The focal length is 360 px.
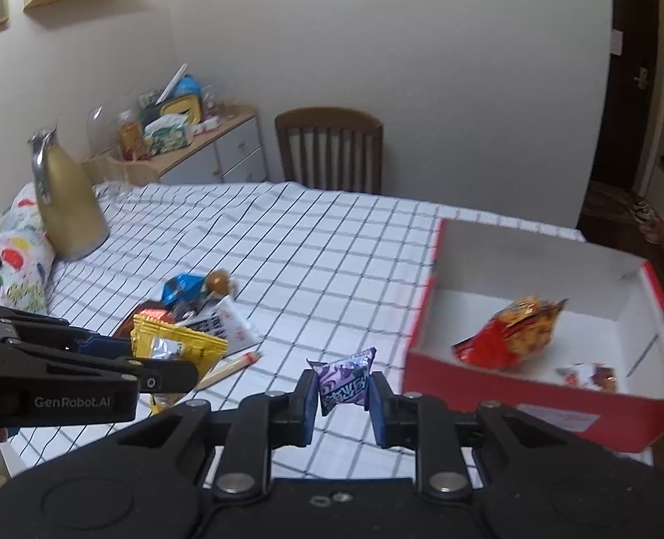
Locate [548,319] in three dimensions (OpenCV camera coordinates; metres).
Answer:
(0.219, 0.047, 0.316)

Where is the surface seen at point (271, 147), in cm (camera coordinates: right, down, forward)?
(-24.5, -49.4, 138.4)

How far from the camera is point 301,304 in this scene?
18.09 inches

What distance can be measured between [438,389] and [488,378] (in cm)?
4.8

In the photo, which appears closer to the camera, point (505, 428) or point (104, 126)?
point (505, 428)

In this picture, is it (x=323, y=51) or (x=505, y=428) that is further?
(x=323, y=51)

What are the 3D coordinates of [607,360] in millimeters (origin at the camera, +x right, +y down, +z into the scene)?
(332, 104, 331)

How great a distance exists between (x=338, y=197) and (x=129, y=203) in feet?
1.74

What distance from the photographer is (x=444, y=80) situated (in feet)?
3.40

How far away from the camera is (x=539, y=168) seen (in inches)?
43.36

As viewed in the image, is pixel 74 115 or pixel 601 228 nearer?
pixel 74 115

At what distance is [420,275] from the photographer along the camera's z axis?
48.7 cm

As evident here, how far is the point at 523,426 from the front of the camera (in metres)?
0.07

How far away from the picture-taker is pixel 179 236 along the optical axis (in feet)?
2.07

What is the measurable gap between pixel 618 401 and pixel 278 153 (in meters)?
1.40

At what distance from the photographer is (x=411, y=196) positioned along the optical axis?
1.34 meters

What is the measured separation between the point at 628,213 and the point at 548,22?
6.378 feet

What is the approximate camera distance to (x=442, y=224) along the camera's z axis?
39.7 centimetres

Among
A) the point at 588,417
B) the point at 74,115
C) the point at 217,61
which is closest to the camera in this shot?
the point at 588,417

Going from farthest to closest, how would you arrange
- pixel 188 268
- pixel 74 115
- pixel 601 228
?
1. pixel 601 228
2. pixel 74 115
3. pixel 188 268

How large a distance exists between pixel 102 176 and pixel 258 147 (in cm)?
67.2

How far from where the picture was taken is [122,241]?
25.50 inches

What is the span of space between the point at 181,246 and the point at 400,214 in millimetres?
390
